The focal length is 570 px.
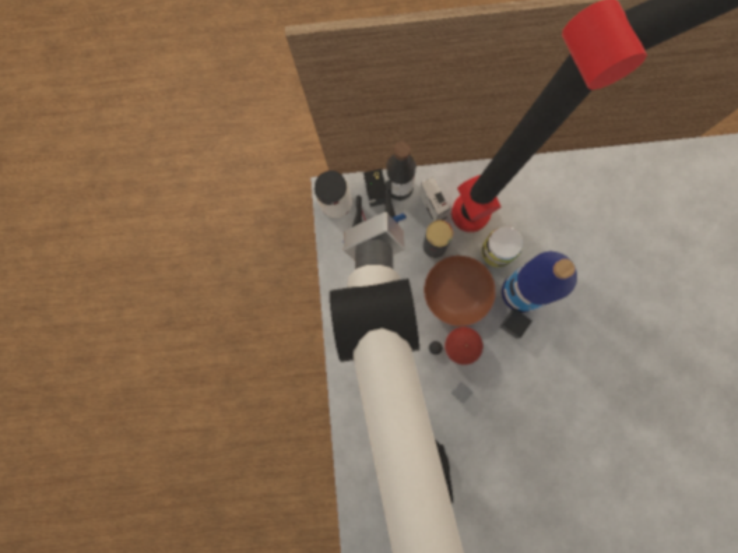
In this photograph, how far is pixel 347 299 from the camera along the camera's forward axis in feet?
2.596

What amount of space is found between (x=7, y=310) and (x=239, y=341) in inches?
33.34

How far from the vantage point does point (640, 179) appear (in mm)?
1252

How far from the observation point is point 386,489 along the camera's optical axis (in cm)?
69.3

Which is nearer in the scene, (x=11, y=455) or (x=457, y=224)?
(x=457, y=224)

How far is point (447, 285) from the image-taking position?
4.030ft

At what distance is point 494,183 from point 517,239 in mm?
192

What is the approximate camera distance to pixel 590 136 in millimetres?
1874

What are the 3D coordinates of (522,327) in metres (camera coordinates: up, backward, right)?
(-0.105, -1.169, 0.315)

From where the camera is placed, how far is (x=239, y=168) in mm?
2078

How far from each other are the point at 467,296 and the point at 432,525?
633 millimetres

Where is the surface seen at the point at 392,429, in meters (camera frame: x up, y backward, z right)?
(-0.191, -0.712, 0.029)

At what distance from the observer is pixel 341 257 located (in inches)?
49.25

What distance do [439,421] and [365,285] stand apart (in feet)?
1.621

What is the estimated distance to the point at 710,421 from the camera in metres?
1.169

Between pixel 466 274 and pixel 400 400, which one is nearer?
pixel 400 400

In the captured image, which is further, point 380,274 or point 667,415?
point 667,415

